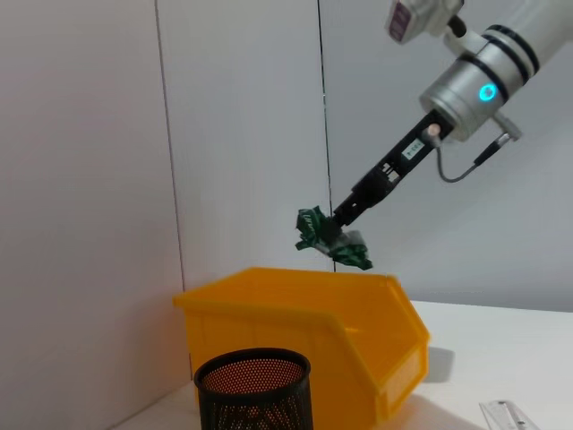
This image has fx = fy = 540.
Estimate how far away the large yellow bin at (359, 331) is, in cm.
52.9
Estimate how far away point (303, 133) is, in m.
0.874
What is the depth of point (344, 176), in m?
0.945
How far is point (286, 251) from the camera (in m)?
0.825
